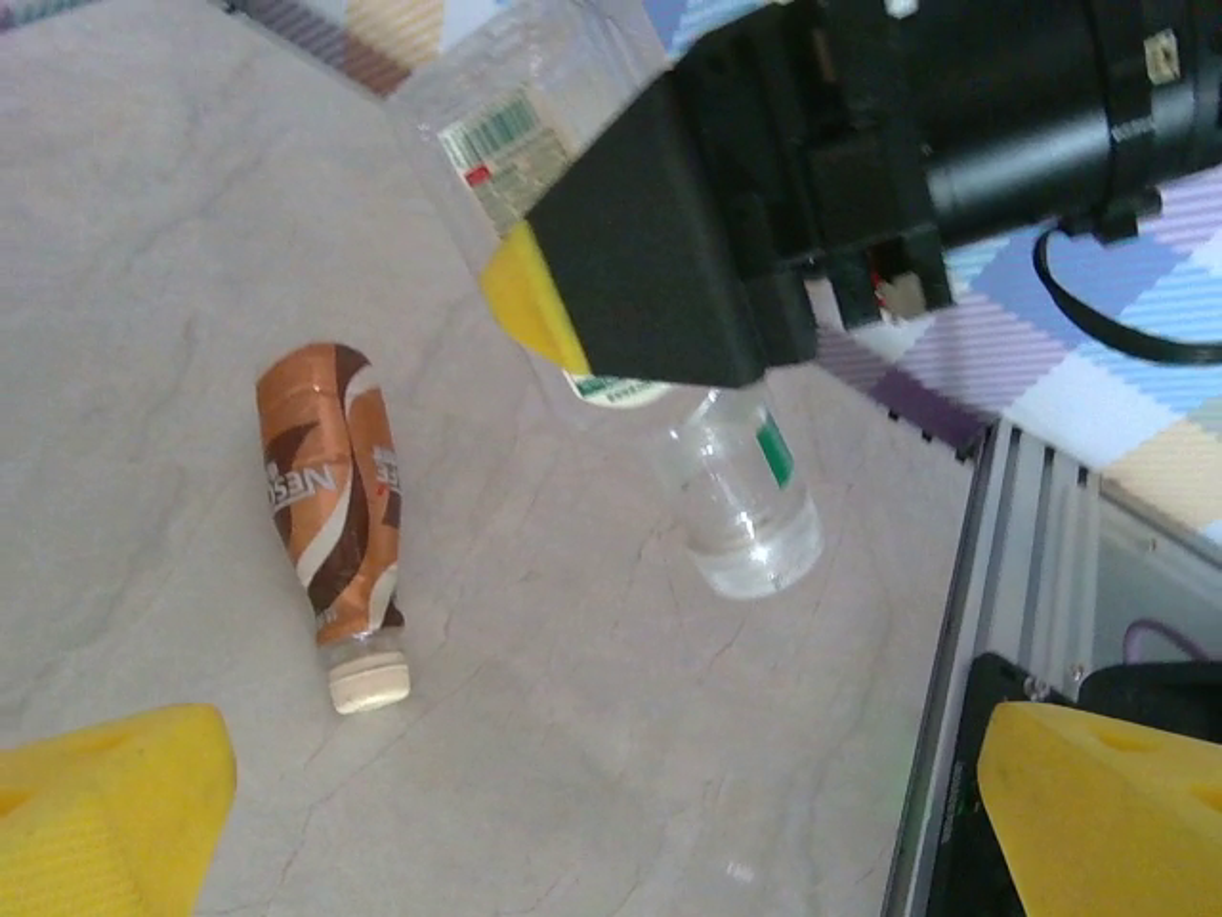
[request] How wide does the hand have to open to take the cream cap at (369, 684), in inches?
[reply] 0.8
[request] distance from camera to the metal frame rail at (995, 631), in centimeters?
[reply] 46.3
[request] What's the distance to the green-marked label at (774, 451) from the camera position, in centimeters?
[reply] 21.4
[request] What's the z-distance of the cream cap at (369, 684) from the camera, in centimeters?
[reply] 30.7
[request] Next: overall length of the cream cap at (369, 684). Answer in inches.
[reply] 1.3
